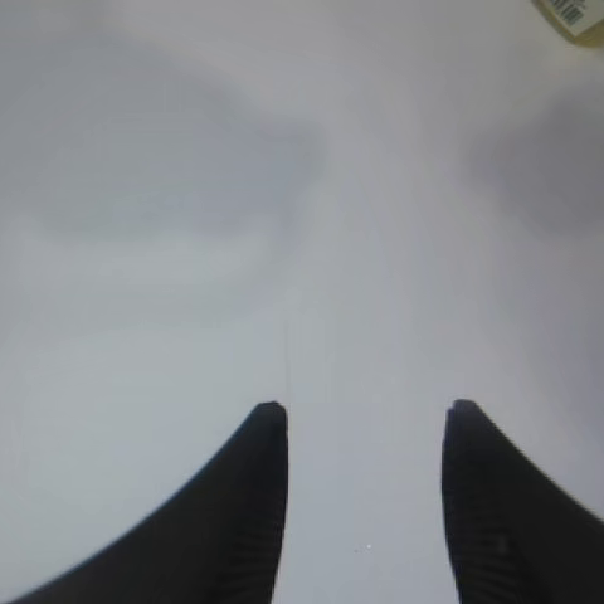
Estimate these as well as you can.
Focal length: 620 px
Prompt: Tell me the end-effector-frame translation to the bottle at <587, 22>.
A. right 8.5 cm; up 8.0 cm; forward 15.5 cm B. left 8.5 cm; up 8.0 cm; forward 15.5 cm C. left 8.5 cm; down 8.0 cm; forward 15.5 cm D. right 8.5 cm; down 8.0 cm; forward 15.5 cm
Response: A.

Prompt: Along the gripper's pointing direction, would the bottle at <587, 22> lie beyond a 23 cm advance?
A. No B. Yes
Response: A.

